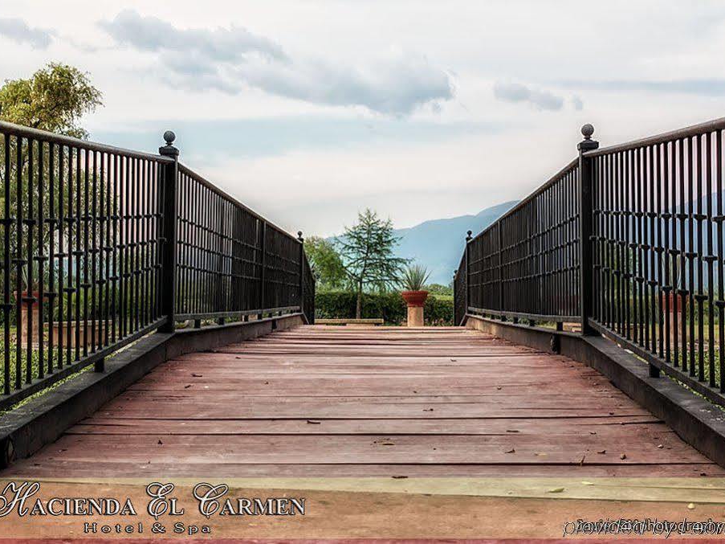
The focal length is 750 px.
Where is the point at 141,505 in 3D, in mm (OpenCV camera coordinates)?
(-672, 709, 2293)

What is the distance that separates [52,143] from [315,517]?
2067 mm

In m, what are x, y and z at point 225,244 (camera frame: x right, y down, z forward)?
(-1.24, -0.25, 6.80)

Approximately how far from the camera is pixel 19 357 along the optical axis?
2879mm

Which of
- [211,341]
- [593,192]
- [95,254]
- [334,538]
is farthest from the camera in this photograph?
[211,341]

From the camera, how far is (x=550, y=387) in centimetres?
406

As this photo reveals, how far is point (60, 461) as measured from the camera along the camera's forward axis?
2.79 m

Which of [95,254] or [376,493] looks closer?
[376,493]

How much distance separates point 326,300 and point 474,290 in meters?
12.4

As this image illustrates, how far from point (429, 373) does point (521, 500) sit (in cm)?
237

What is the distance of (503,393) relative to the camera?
3941 millimetres

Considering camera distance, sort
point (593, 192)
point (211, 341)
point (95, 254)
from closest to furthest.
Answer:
point (95, 254)
point (593, 192)
point (211, 341)

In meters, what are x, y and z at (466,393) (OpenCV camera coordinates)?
(0.55, 0.64, 3.96)

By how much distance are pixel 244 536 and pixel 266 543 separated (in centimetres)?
9

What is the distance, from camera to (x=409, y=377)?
4.48 meters

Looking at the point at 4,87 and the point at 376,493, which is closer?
the point at 376,493

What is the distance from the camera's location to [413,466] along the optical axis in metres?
2.67

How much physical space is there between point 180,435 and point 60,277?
93 cm

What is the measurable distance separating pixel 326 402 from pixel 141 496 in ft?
4.79

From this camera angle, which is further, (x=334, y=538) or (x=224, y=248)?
(x=224, y=248)

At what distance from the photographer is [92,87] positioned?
22384 mm

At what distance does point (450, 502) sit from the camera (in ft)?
7.49

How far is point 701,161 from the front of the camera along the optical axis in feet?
9.74
